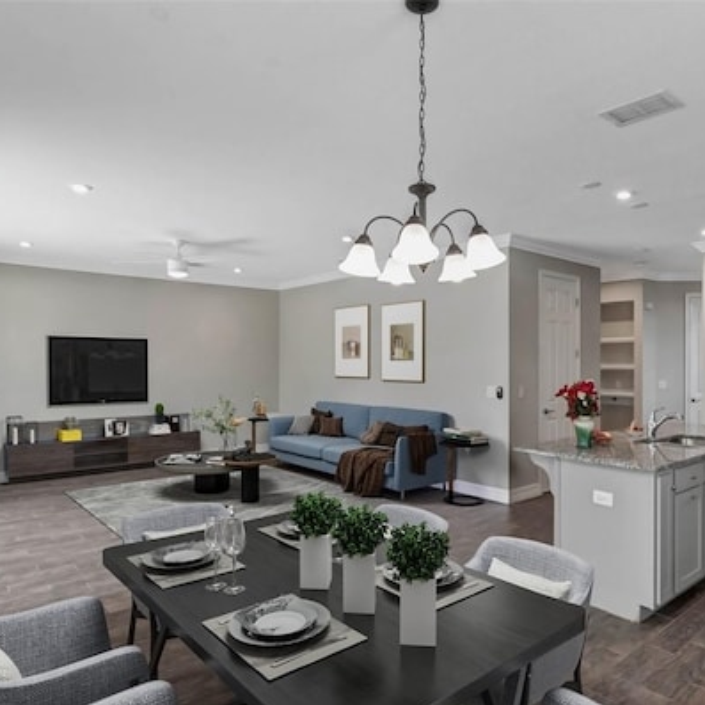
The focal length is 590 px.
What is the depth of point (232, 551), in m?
1.900
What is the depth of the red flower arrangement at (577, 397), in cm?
378.1
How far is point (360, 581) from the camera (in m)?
1.658
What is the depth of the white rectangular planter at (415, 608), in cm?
147.0
